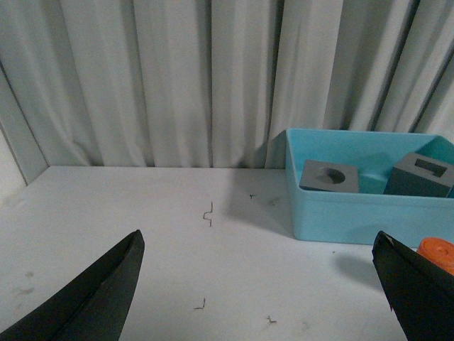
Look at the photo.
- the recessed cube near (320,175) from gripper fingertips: 0.416 m
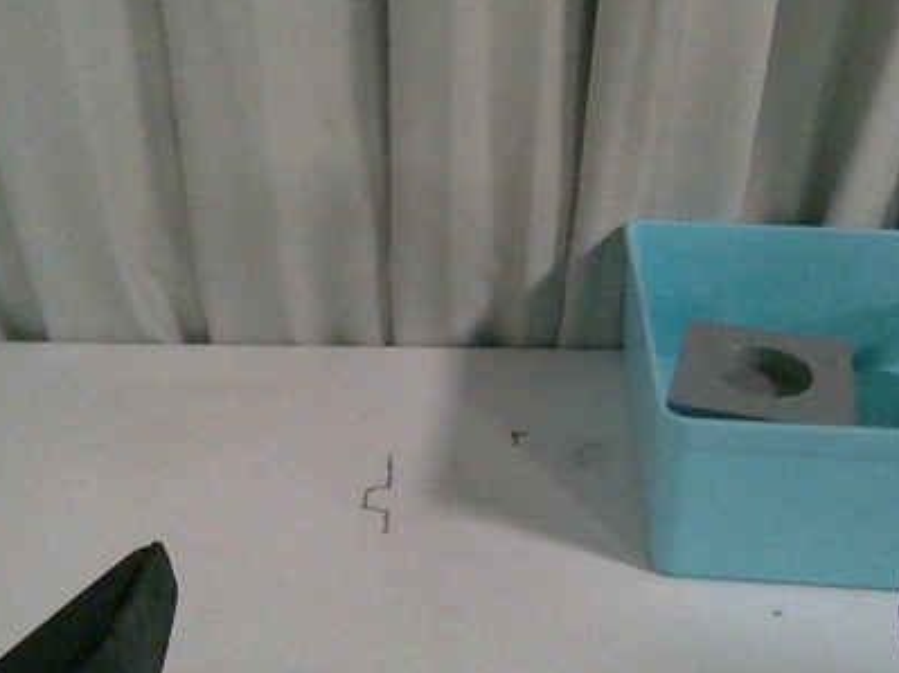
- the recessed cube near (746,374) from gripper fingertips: 0.414 m
